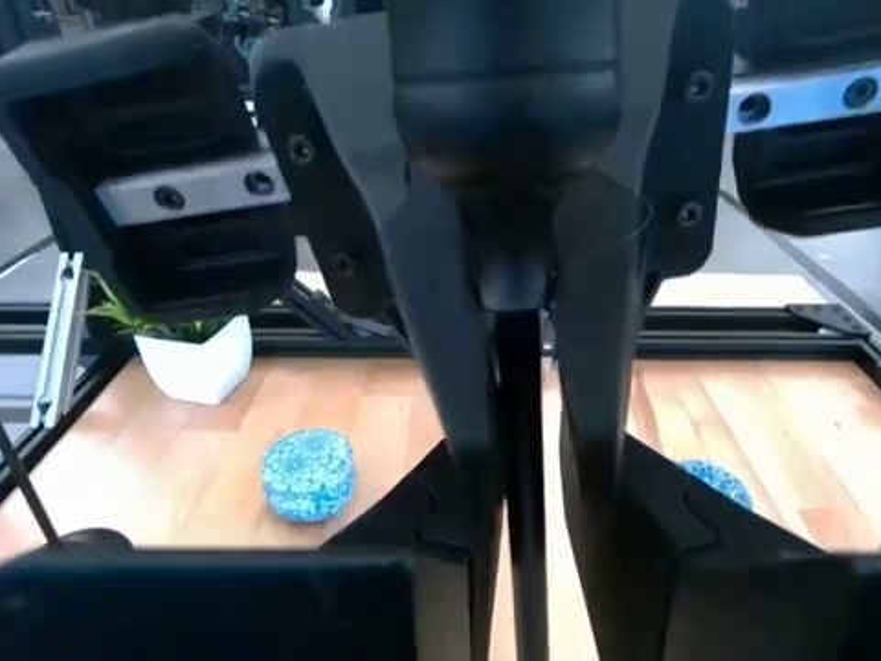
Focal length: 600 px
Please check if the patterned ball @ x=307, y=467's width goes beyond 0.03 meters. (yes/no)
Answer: Yes.
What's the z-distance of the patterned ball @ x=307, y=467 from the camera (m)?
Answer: 0.396 meters.
